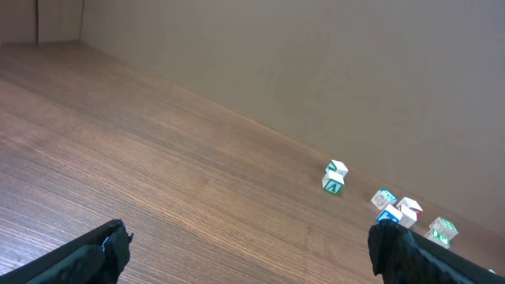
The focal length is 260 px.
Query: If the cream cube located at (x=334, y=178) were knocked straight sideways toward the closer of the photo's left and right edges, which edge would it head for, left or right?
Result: right
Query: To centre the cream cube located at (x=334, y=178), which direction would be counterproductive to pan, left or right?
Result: left
